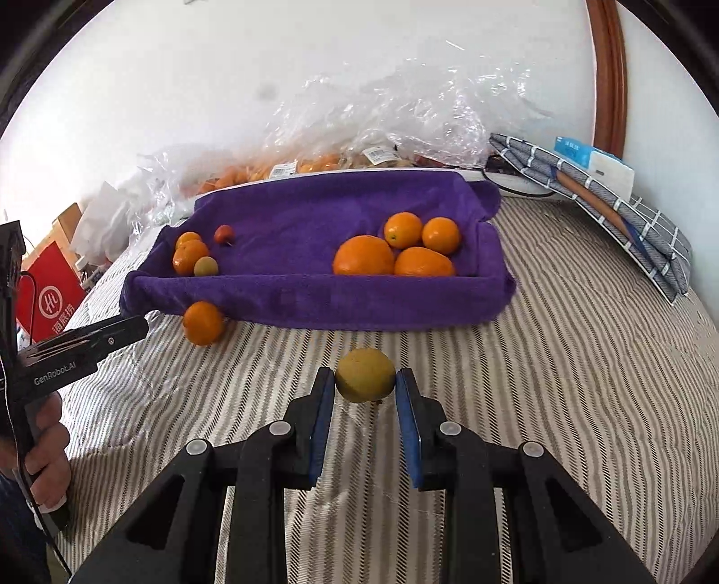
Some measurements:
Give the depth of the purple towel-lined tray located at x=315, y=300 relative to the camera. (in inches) Roughly 6.7 in from the viewpoint.
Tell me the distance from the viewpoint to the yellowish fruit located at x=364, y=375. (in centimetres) Roughly 11.2 cm.
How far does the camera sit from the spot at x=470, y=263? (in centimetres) Around 19.4 cm.
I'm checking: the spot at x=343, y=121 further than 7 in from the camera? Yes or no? Yes
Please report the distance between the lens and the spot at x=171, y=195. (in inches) It's roughly 13.1 in from the lens.
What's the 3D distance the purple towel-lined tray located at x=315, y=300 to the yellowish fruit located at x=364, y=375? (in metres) Looks like 0.073 m.
